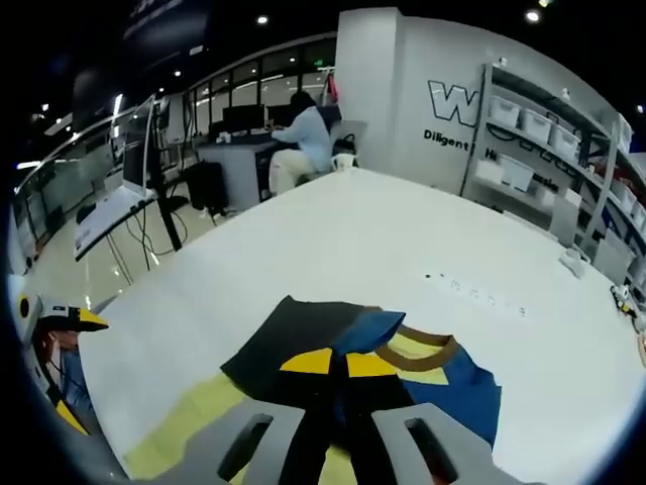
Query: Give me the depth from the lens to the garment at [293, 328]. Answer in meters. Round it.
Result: 0.27 m.
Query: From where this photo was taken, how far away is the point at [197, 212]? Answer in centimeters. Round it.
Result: 224 cm.
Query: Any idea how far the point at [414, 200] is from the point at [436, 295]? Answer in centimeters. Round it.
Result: 43 cm.
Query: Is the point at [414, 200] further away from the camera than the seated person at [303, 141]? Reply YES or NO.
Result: NO.
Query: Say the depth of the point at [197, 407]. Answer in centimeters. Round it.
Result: 16 cm.
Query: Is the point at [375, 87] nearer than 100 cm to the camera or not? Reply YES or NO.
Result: NO.
